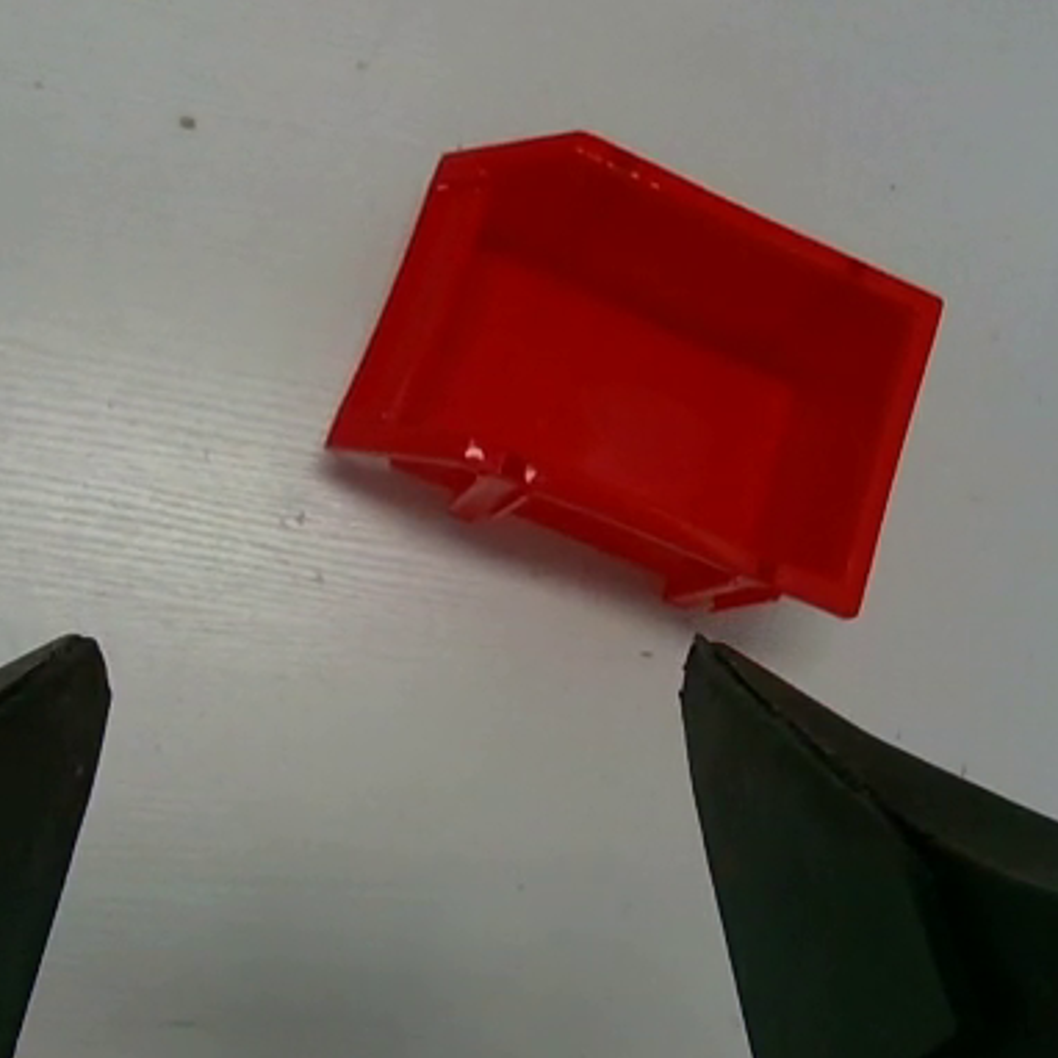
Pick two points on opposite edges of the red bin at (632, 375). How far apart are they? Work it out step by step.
Real size: about 18.4 cm
Edge pixels: (399, 271), (894, 479)
Apparent size = sqrt((894 - 399)^2 + (479 - 271)^2) = 537 px
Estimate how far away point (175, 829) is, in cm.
37.4
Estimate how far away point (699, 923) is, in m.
0.404
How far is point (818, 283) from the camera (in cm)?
37.1
